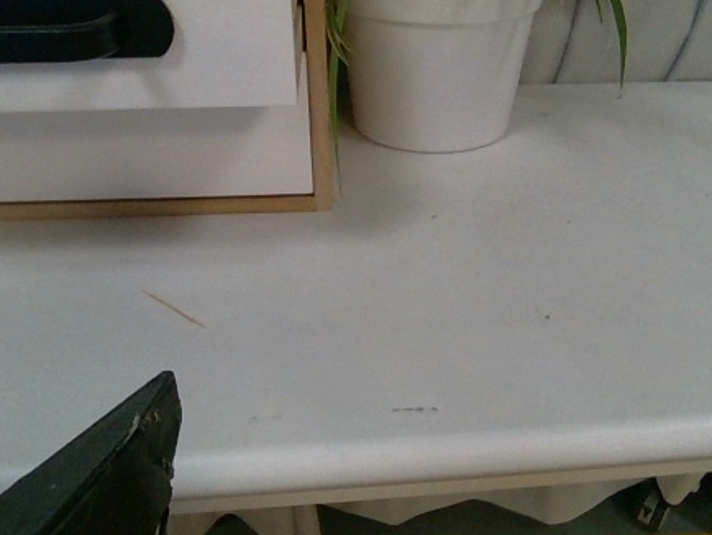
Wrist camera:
Prompt: Guess how far pixel column 563, row 348 is from the lens.
Response: 13.3 in

Prompt: Guess how far the potted plant at column 435, row 61 is from the lens.
Response: 19.0 in

Prompt: What's the distance to pixel column 655, row 519 from the camera position?
Response: 42.2 in

Prompt: Quick one: depth of pixel column 133, row 478?
Response: 3.5 in

Prompt: Which sits closer to the camera, pixel column 696, row 273 or pixel column 371, row 58, in this frame?
Response: pixel column 696, row 273

